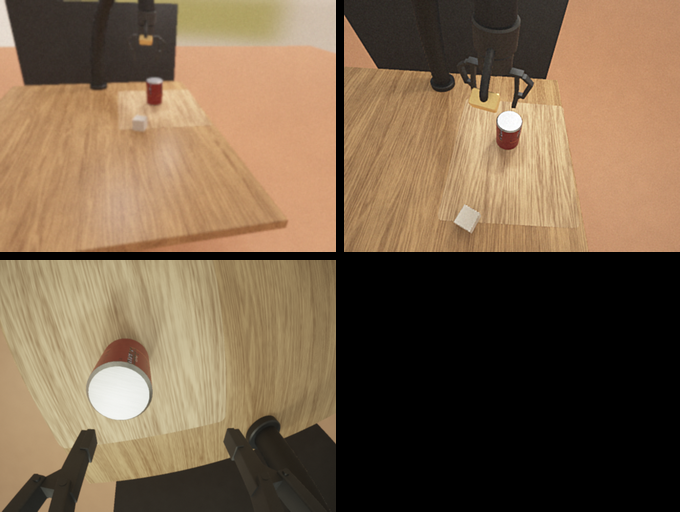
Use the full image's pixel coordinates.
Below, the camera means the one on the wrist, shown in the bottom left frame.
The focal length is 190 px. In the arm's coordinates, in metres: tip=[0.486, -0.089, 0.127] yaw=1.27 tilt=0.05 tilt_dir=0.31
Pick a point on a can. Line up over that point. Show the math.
Can: pixel (121, 381)
Going straight down, the gripper lands at: (149, 349)
Offset right in the picture: about -0.034 m
Offset up in the picture: about -0.002 m
Picture right, in the arm's axes = (cos(yaw), sin(yaw)) = (cos(1.27), sin(1.27)) = (0.296, 0.955)
Picture up, in the arm's axes = (-sin(yaw), cos(yaw)) = (-0.955, 0.296)
Move = offset right * picture right + offset up * picture up = -0.034 * (0.296, 0.955) + (-0.002) * (-0.955, 0.296) = (-0.008, -0.033) m
New position = tip + move = (0.486, -0.089) + (-0.008, -0.033) = (0.478, -0.122) m
Distance to move = sqrt((-0.008)^2 + (-0.033)^2) = 0.034 m
Lined up before the move (within 0.02 m)? 0.034 >= 0.02, so no
